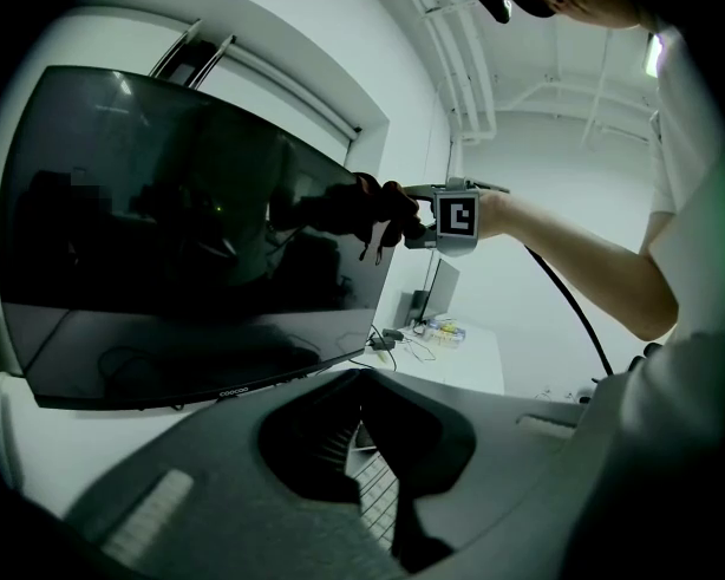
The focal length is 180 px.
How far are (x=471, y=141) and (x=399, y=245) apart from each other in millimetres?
1867

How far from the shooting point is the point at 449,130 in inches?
54.26

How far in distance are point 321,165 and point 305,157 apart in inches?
1.07

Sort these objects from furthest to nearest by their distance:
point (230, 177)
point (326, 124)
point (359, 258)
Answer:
point (326, 124), point (359, 258), point (230, 177)

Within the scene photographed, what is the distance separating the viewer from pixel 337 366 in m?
0.54

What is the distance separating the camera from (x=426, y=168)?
1088 mm

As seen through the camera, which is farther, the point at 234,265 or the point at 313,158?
the point at 313,158

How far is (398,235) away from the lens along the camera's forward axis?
31.0cm

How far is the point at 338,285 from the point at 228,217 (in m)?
0.20

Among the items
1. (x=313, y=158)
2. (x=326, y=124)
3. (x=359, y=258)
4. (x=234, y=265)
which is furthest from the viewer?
(x=326, y=124)

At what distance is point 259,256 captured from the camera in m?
0.19

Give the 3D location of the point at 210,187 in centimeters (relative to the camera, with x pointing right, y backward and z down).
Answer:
(-15.0, -12.7, -10.0)

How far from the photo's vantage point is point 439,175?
134.4 cm

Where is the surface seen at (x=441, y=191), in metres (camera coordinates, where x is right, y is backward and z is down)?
(0.094, -0.186, -0.116)

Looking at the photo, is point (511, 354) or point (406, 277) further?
point (511, 354)

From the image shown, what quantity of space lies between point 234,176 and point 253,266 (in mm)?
103

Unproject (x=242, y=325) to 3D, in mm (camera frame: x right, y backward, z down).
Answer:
(-152, -200, 46)

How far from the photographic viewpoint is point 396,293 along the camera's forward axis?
1128mm

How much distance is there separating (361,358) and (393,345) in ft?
0.45

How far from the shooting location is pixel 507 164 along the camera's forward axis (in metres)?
1.37

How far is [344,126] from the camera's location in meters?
0.67

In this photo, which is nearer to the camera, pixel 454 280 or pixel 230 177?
pixel 230 177

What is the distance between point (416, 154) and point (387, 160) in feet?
1.31
